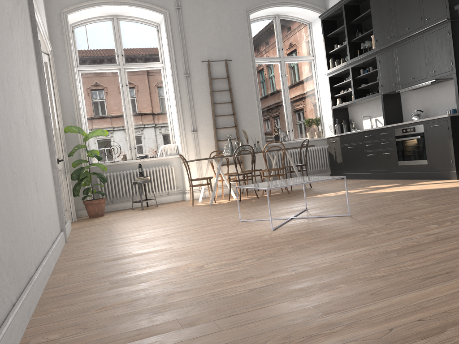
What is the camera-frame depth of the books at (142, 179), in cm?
756.0
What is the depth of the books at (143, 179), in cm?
756.5
